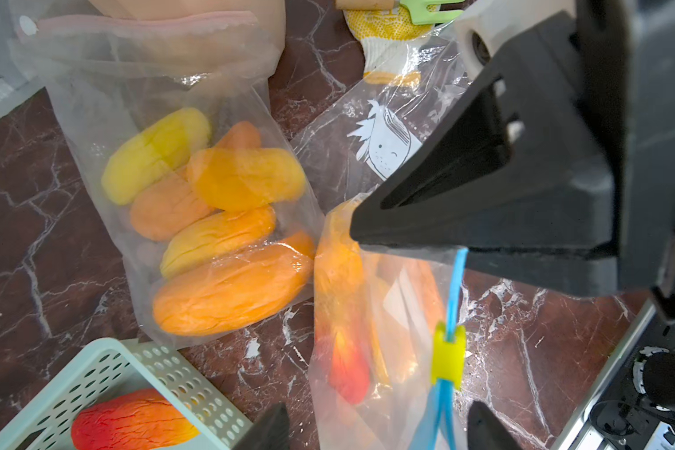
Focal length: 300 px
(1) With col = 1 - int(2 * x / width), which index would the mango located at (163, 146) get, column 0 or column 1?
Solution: column 1
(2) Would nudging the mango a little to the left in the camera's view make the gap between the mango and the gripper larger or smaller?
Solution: larger
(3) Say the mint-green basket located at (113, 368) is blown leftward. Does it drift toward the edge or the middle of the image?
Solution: the edge
